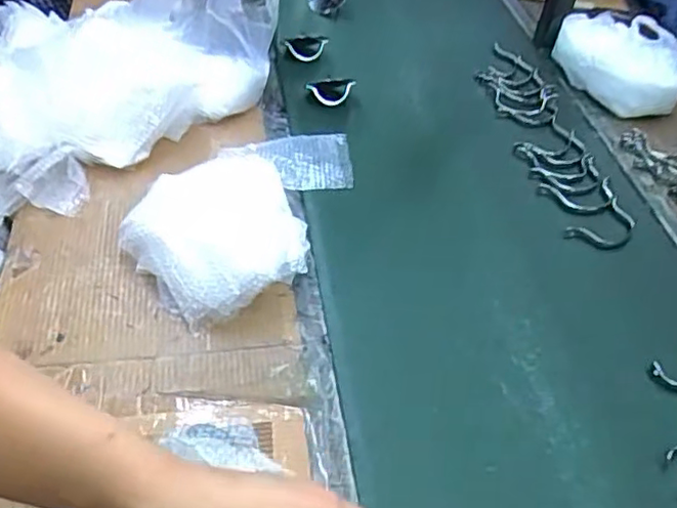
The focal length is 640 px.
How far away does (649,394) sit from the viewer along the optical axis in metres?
0.681

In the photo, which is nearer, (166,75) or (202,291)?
(202,291)

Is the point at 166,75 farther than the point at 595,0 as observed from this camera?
No

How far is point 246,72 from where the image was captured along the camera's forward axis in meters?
0.965

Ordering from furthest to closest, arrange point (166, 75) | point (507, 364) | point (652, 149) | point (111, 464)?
point (652, 149), point (166, 75), point (507, 364), point (111, 464)

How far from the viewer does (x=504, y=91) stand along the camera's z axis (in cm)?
106.9

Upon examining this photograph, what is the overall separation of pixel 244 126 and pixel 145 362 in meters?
0.426

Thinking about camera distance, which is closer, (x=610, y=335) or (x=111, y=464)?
(x=111, y=464)

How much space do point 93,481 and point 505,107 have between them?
2.875ft

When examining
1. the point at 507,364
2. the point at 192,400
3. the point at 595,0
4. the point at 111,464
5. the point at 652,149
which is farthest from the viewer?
the point at 595,0

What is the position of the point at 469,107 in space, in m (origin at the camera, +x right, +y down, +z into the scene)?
(0.222, -0.249, 1.080)

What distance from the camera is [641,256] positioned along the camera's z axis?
824 mm

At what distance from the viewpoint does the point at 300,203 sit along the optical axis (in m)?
0.886

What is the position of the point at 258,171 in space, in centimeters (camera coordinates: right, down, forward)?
(-9.8, -10.1, 78.6)

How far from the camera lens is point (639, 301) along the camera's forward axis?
0.771 metres

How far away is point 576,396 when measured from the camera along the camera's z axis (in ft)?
2.216

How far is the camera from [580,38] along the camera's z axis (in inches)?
43.08

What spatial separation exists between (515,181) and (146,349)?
56.2 cm

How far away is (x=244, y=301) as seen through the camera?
689mm

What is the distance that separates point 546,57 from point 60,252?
0.865 metres

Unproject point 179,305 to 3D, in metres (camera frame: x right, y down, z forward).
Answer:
(-0.176, 0.057, 0.714)

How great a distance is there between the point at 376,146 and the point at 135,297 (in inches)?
19.16

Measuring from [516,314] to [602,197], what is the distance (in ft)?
0.865
